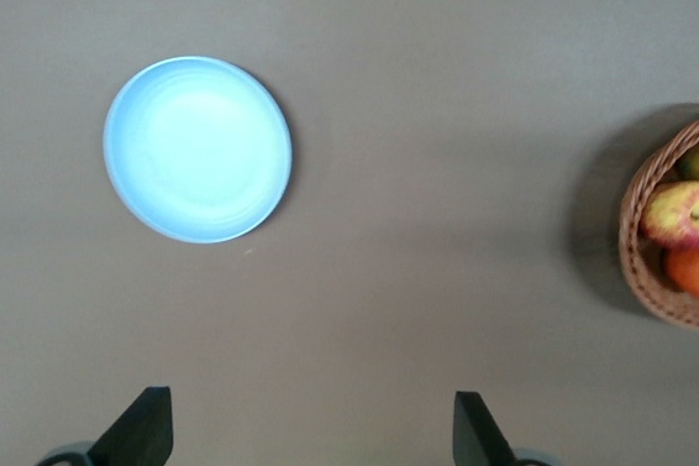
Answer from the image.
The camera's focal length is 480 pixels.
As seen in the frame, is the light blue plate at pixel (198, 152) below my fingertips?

no

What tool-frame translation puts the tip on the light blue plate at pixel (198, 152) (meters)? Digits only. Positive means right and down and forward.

-0.152, -0.124, 0.379

